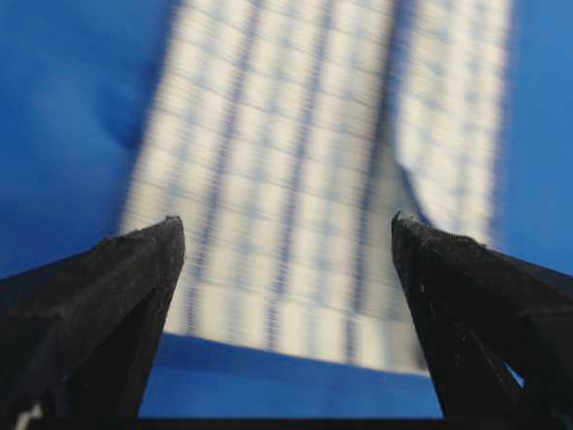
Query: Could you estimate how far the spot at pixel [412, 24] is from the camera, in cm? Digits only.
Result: 25.0
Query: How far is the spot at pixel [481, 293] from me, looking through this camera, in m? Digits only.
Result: 0.102
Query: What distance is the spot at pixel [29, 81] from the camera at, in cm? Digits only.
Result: 20.7
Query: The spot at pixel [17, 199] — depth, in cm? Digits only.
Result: 20.0
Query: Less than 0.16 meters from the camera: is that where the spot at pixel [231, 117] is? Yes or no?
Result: no
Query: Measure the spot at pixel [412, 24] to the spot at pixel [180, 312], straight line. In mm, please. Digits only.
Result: 147
